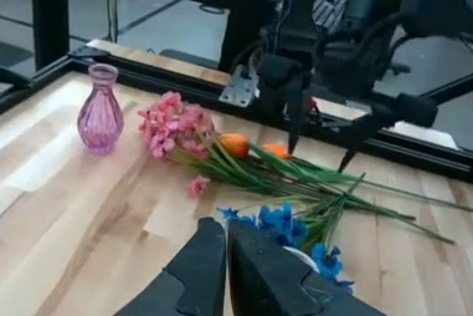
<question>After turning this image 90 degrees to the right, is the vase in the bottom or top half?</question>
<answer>top</answer>
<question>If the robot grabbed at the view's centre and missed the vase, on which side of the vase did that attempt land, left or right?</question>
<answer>right</answer>
